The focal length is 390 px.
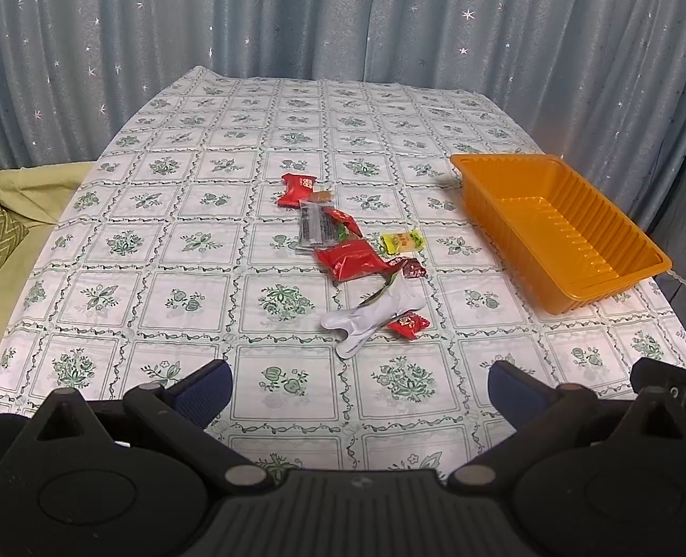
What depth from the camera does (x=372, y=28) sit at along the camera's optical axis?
2.708 feet

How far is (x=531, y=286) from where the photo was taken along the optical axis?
40.6cm

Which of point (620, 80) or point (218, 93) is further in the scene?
point (620, 80)

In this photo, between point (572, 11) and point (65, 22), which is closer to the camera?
point (65, 22)

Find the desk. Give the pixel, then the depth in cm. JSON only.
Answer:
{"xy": [187, 251], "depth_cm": 41.9}

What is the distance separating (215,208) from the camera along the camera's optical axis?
48.0 centimetres

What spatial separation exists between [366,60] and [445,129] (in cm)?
34.4

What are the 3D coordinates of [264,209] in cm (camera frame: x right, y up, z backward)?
(-10.0, 8.7, -48.5)

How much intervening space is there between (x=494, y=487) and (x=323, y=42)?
0.991m

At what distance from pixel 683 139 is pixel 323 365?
1.510 meters

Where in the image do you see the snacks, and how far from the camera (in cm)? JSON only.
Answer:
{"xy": [353, 262], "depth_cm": 39.5}

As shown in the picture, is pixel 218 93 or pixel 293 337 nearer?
pixel 293 337

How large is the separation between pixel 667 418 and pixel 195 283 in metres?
0.397

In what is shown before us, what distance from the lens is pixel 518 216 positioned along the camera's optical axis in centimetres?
52.2

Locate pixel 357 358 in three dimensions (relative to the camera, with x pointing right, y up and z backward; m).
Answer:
(0.013, -0.071, -0.342)

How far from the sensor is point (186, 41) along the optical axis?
80.7 cm

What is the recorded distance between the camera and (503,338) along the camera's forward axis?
1.199 ft

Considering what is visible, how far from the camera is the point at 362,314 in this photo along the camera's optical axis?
1.153ft

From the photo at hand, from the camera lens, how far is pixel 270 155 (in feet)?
1.900
